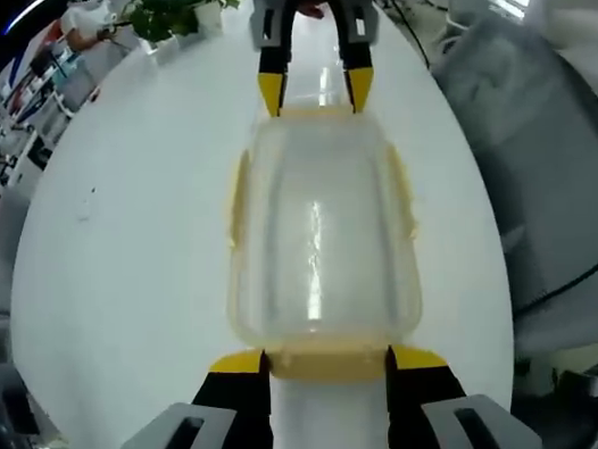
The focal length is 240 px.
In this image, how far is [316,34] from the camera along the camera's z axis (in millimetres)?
409

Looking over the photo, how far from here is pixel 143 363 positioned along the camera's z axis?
19.2 cm

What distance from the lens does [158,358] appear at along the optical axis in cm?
19.3

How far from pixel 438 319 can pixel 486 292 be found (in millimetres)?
59

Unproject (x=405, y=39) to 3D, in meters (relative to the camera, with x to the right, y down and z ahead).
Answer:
(0.216, -0.413, 0.375)

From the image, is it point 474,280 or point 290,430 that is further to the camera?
point 474,280

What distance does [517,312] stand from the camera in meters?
0.162

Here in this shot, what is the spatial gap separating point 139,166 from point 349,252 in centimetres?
33.7

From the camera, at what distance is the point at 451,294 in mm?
177

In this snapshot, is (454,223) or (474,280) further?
(454,223)

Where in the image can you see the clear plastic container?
[320,235]

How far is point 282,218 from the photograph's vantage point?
201mm

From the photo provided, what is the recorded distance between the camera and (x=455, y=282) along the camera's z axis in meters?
0.181

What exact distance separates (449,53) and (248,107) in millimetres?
340

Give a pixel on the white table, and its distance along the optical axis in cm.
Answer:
[126,247], 25.3 cm

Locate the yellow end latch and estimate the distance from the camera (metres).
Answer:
(325, 363), 0.111 metres

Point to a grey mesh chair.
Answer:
(547, 156)

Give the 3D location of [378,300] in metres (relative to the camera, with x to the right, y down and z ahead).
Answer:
(0.058, 0.057, 0.166)

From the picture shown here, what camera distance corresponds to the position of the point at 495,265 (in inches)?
6.99

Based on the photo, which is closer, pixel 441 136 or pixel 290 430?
pixel 290 430

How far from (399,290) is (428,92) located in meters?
0.299
